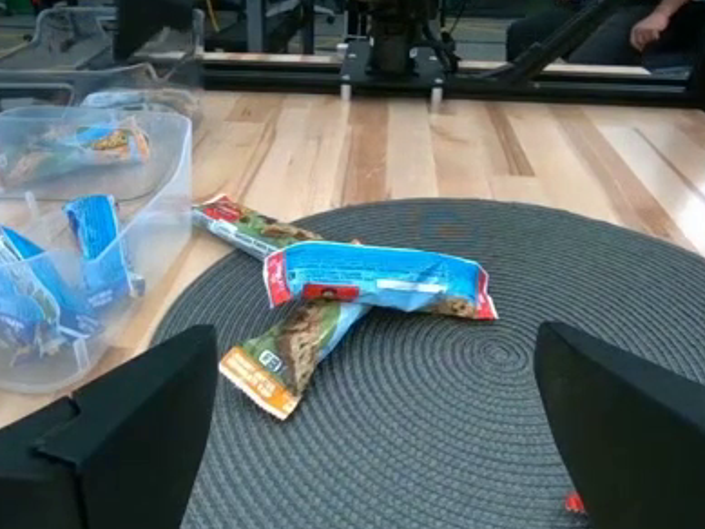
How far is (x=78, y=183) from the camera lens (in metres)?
0.444

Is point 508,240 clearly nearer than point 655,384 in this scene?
No

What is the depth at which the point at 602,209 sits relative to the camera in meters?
0.473

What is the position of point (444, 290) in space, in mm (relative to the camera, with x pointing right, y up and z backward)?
(52, -15, -336)

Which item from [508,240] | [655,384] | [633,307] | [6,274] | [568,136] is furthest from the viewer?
[568,136]

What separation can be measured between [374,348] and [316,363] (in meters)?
0.040

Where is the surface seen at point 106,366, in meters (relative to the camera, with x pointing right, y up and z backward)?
(-0.132, -0.055, -0.308)

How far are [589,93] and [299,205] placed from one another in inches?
16.56

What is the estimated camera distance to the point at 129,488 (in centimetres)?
7.0

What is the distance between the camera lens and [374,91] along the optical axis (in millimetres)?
693

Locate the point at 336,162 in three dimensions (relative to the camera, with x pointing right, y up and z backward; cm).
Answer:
(-1.5, 9.4, -53.5)

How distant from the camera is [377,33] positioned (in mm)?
674

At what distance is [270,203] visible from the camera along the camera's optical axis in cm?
46.3

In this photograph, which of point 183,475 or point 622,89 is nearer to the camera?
point 183,475

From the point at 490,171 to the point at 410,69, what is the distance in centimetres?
22.9

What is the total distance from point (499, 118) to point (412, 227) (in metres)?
0.271

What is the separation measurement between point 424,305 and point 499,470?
4.11 inches

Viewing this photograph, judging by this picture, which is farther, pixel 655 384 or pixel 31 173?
pixel 31 173

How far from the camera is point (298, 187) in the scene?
49.0 centimetres

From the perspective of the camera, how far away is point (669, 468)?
73 millimetres

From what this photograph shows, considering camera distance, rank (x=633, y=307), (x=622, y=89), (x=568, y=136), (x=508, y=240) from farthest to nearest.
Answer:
(x=622, y=89) > (x=568, y=136) > (x=508, y=240) > (x=633, y=307)

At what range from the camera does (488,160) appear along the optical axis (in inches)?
21.55

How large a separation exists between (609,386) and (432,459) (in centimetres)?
19.3
